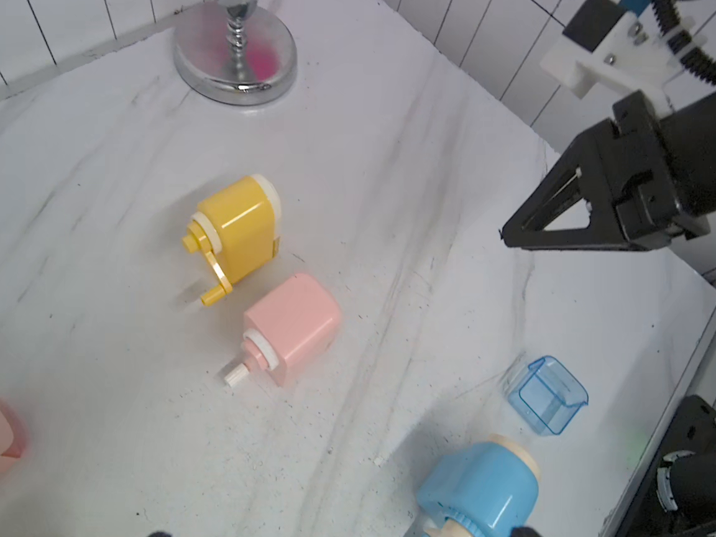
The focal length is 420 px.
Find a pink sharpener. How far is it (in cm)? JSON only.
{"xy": [293, 322], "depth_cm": 31.6}
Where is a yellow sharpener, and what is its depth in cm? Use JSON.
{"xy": [235, 219], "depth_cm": 34.1}
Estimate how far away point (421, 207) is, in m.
0.477
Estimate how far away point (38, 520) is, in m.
0.303
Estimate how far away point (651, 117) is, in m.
0.216
